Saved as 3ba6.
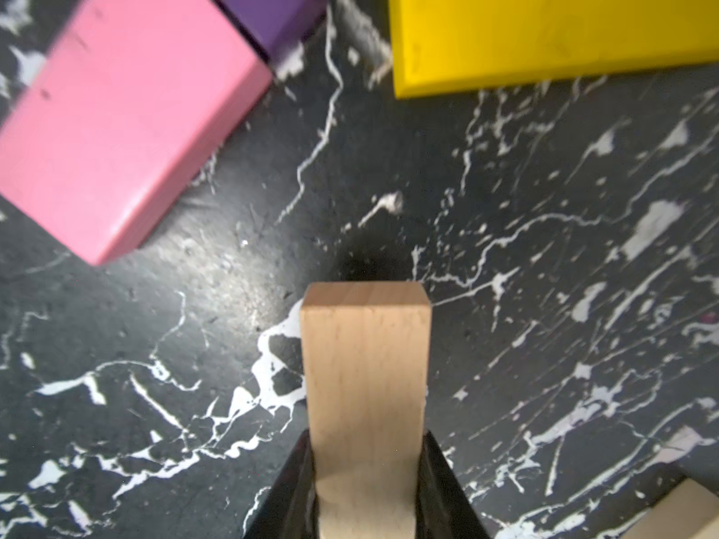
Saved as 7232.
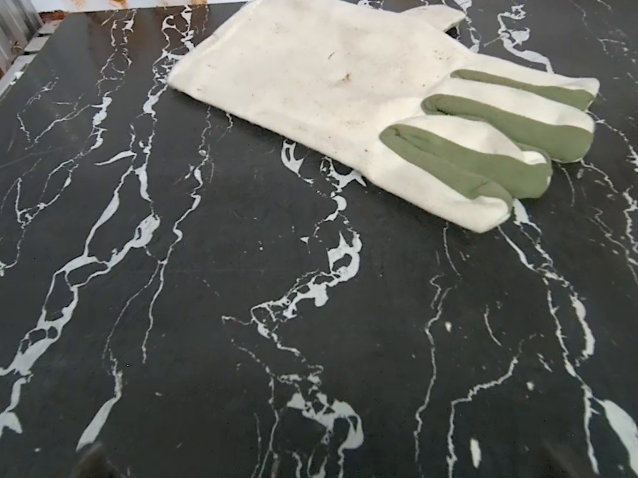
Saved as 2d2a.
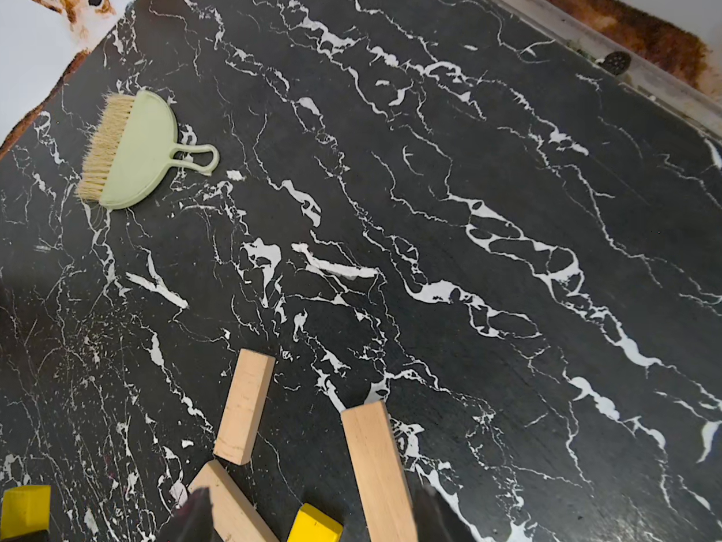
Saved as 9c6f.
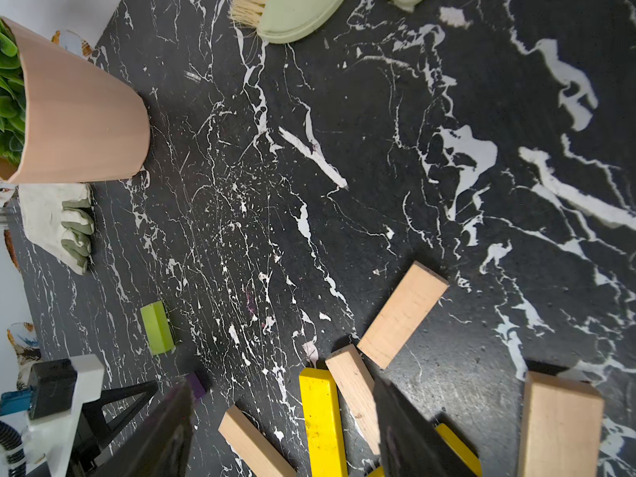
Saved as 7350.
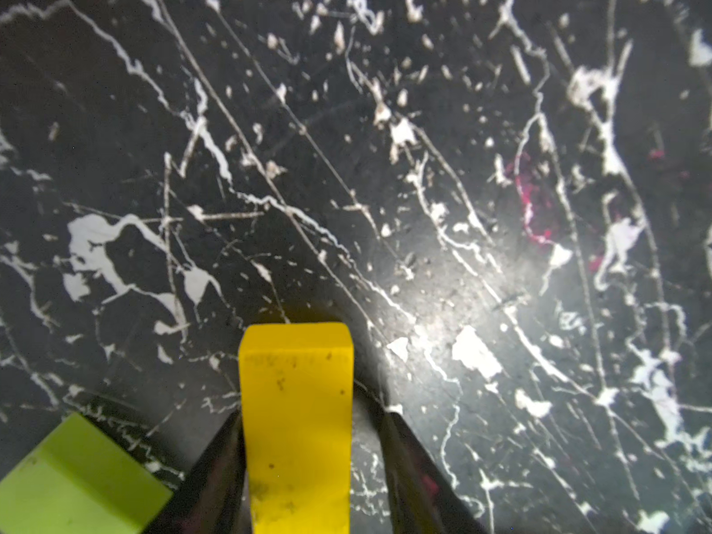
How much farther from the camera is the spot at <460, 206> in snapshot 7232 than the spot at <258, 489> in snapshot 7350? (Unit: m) 0.125m
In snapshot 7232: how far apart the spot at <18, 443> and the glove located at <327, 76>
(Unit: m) 0.245m
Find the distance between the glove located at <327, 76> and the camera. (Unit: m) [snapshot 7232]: 0.290m
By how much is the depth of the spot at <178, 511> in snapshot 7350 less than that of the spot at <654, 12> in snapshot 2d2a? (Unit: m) 0.246m
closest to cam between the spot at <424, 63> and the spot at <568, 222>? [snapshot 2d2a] the spot at <568, 222>
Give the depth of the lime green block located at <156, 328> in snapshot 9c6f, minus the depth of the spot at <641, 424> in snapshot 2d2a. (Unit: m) 0.077m
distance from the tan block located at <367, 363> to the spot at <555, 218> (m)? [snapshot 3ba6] 0.070m
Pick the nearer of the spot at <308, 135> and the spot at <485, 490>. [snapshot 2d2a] the spot at <485, 490>
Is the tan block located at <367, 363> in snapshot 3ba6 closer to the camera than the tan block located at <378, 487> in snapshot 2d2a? yes
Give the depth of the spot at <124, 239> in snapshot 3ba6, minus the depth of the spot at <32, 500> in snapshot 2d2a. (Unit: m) -0.140m
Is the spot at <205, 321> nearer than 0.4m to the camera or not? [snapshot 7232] yes
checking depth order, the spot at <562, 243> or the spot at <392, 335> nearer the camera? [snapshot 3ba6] the spot at <392, 335>
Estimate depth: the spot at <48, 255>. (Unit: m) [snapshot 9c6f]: 0.468m
